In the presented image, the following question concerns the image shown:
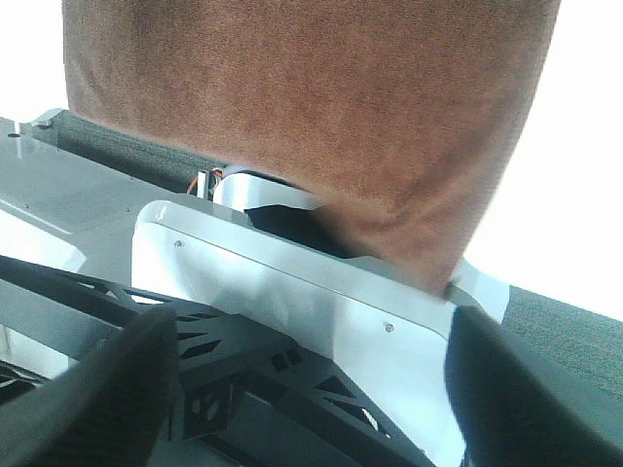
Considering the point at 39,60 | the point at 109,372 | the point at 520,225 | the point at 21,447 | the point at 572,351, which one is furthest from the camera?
the point at 572,351

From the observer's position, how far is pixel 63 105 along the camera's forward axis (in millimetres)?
384

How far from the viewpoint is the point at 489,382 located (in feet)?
0.318

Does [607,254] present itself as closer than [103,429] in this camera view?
No

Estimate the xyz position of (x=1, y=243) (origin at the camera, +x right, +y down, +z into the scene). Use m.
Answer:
(-0.554, 0.048, 0.878)

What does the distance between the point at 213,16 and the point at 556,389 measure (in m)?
0.281

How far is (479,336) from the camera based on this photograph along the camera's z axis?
3.99 inches

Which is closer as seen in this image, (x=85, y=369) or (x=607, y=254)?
(x=85, y=369)

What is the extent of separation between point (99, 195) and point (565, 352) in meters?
1.031

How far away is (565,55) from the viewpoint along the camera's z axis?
227mm

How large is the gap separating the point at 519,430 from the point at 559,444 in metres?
0.014

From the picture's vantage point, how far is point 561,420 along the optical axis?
0.073m

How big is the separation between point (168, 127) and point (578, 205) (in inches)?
10.13

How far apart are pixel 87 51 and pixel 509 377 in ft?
1.197

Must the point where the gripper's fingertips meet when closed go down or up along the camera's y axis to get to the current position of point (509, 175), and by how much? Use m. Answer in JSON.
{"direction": "up", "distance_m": 0.052}

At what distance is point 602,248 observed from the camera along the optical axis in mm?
244

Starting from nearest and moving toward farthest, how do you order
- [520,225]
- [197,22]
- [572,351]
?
[520,225], [197,22], [572,351]

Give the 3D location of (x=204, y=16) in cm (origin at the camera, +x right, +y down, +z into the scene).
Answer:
(-6.5, -12.3, 30.0)

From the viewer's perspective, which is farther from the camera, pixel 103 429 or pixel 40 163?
pixel 40 163

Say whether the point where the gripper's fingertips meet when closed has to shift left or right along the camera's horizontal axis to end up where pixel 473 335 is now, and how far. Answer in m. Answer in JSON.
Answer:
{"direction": "right", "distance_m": 0.034}

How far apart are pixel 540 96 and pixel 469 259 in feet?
0.305

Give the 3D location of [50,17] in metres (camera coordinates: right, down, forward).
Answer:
(-0.193, -0.147, 0.364)

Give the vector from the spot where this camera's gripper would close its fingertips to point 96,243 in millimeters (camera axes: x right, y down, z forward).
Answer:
(-361, 14, 704)

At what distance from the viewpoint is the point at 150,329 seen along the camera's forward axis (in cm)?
10.2

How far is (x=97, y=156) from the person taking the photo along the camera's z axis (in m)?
1.402

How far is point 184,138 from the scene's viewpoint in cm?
33.7

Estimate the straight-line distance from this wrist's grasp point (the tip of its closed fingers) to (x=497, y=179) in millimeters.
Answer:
165
